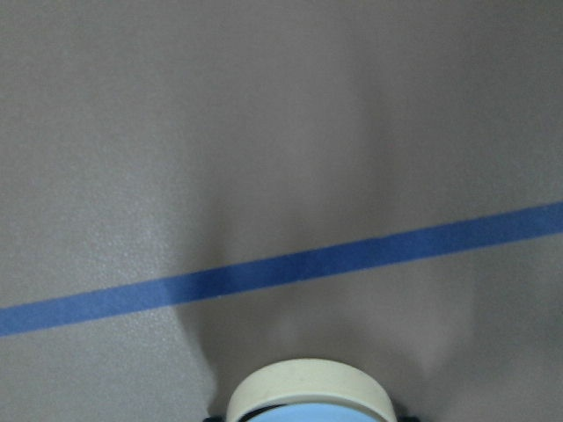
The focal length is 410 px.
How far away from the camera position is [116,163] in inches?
4.46

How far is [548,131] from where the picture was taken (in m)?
0.110

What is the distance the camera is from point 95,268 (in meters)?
0.126

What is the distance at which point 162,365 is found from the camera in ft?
0.461

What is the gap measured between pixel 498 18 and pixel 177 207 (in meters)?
0.097

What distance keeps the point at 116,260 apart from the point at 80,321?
0.027 meters

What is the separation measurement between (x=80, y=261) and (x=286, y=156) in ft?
0.233

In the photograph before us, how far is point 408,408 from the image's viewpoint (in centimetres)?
14.9

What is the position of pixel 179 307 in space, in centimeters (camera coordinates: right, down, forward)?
(-3.3, 3.0, 13.1)

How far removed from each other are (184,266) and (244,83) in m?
0.058

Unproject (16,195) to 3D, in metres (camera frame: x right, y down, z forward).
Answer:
(-0.076, -0.005, 0.117)

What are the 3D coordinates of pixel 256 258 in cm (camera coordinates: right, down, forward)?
(-0.8, 1.4, 12.5)

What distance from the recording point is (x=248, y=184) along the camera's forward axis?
0.115m

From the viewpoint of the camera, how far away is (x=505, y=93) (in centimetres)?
10.7

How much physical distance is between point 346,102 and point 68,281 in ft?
0.328

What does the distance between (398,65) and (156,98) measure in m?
0.063

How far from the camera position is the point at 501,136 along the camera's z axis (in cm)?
11.1

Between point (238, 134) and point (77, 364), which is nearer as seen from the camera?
point (238, 134)

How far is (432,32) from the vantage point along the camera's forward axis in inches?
3.98

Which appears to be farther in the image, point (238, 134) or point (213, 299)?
point (213, 299)

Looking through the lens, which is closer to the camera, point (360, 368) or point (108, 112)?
point (108, 112)
